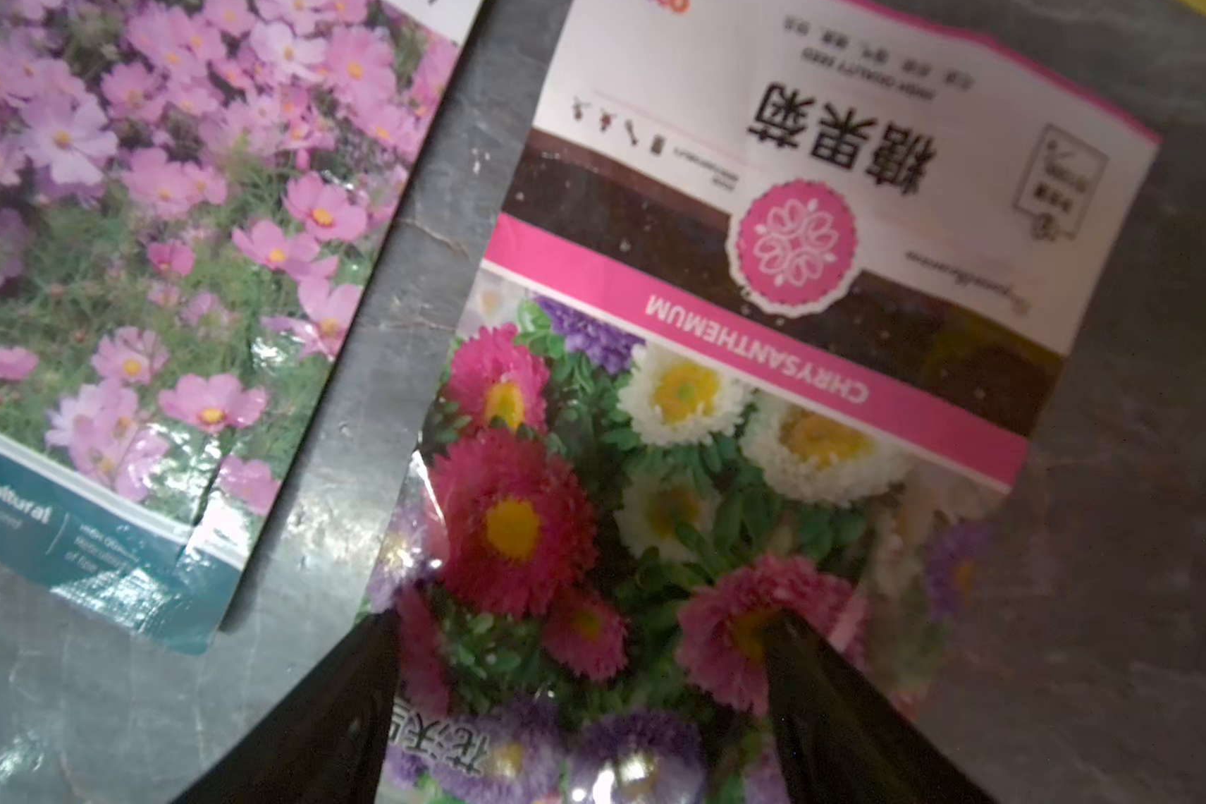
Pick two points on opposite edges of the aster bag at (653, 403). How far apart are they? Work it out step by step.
True size ≈ 10.9 cm
Endpoints: (458, 335), (984, 520)
Size in the image = √((984 − 458)² + (520 − 335)²) = 558 px
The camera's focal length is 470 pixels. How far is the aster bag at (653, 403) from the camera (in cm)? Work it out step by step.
Depth = focal length × true size / size in the image = 470 × 10.9 / 558 = 9.2 cm
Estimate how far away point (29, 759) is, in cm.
10.6
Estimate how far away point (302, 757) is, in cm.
6.6
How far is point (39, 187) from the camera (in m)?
0.093
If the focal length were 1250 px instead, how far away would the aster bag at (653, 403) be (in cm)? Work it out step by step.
Depth = focal length × true size / size in the image = 1250 × 10.9 / 558 = 24.4 cm
